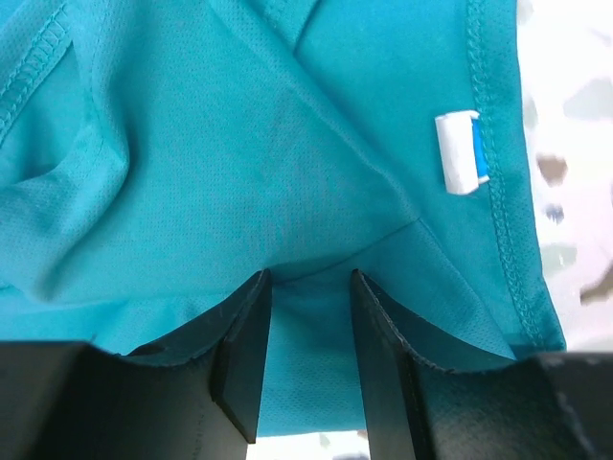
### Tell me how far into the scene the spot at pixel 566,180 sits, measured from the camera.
128 mm.

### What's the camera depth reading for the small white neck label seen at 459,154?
126 mm.

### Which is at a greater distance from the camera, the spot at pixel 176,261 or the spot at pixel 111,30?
The spot at pixel 176,261.

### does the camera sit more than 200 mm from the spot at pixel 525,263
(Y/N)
N.

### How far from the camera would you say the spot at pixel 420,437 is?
63 mm.

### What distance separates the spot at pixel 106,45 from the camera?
121 mm.

